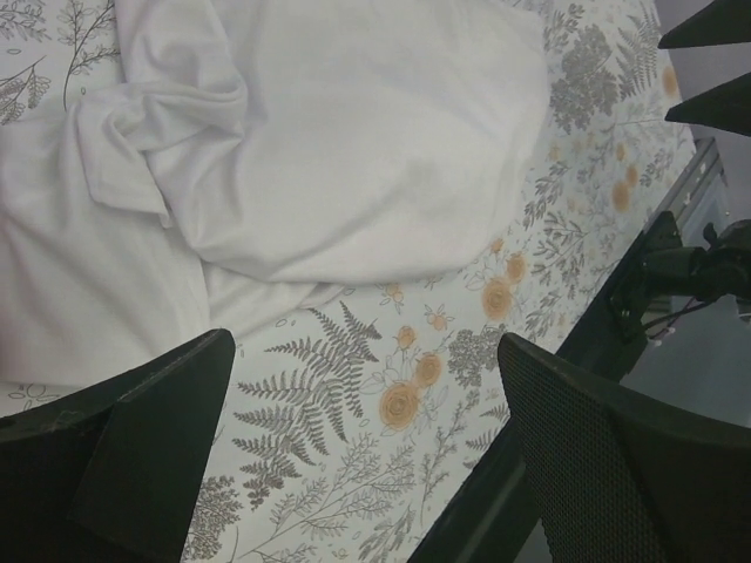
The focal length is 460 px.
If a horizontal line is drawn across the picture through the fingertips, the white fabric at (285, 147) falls above it.
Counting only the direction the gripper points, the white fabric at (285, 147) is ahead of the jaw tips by 179 mm.
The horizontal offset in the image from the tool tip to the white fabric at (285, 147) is 52 mm left.
